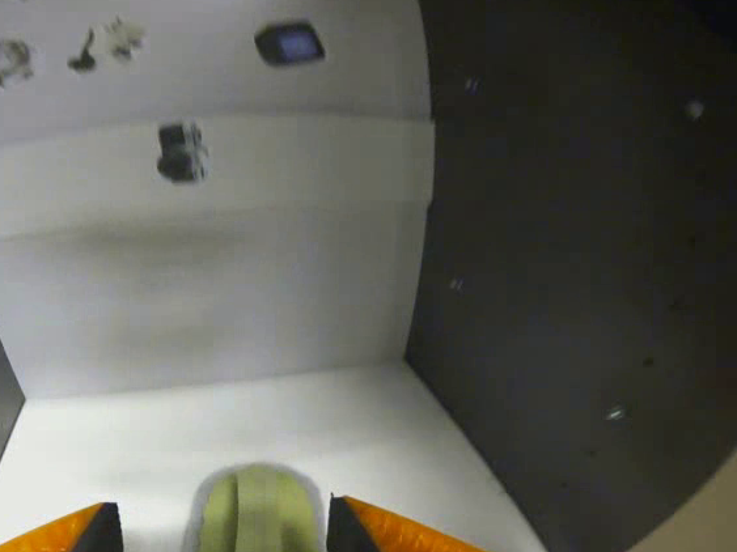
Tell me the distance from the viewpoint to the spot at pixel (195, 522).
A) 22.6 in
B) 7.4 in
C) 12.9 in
B

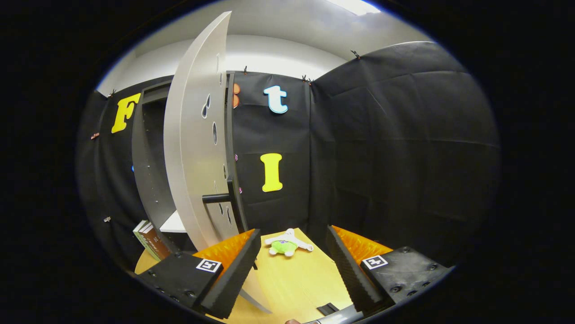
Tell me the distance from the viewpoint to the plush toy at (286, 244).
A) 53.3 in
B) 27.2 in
B

